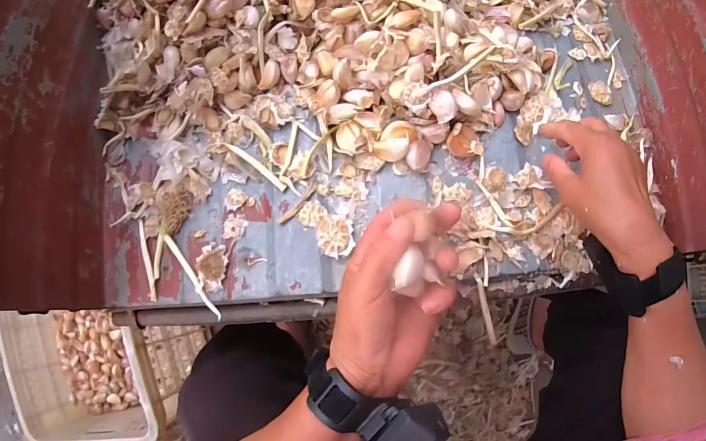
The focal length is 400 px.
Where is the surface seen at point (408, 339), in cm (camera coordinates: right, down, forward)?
(3.4, 7.7, 24.5)

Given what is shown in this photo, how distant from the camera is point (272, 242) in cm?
34.2

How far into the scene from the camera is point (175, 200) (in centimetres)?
34.0

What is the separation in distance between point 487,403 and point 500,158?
538 mm

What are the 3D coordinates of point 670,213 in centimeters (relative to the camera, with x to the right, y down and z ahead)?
(31.3, -1.3, 30.1)

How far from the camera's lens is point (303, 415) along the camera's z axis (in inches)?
9.66

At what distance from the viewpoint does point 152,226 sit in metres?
0.354

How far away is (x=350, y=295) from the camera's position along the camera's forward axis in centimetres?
23.7

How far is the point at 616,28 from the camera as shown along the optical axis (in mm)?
349

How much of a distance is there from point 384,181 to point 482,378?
0.509 m

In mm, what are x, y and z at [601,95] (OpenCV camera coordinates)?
(258, -140, 346)

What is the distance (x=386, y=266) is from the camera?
230mm

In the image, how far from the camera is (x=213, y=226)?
0.350 metres

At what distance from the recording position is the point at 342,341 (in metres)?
0.242

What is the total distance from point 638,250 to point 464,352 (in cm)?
49.9
